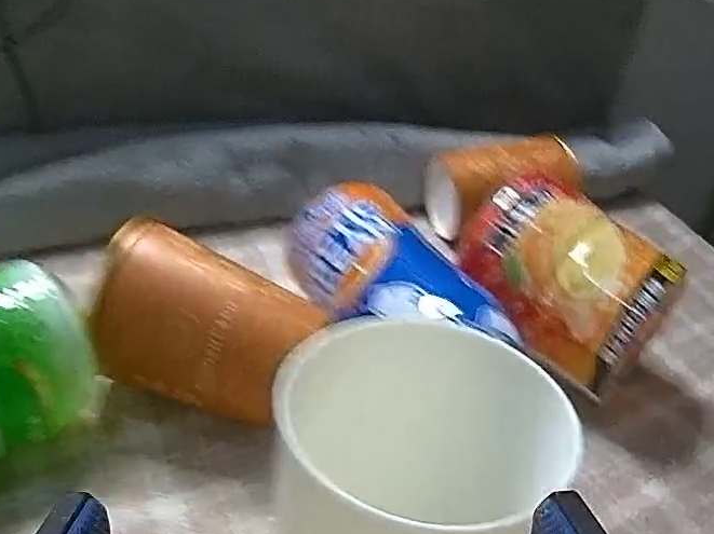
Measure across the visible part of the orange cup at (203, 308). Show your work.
True size ≈ 5.8 cm
Opposite edges: (159, 393), (229, 260)
Size in the image = √((229 - 159)² + (393 - 260)²) = 150 px
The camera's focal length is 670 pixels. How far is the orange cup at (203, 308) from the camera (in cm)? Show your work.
Depth = focal length · true size / size in the image = 670 · 5.8 / 150 = 25.9 cm
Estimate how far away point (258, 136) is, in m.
0.391
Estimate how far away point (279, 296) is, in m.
0.254
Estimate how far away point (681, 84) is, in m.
0.571
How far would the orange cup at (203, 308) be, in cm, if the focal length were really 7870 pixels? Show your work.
Depth = focal length · true size / size in the image = 7870 · 5.8 / 150 = 304.3 cm
